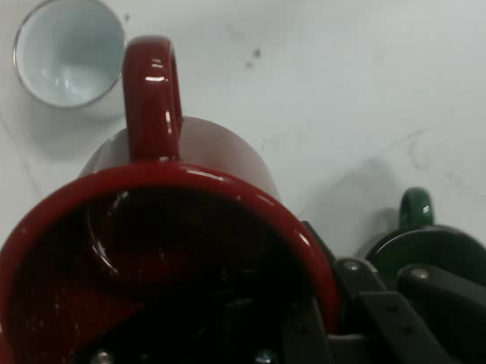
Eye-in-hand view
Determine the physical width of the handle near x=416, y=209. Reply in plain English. 2.3 centimetres or so.
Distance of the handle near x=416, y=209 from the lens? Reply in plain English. Depth: 36.5 centimetres.
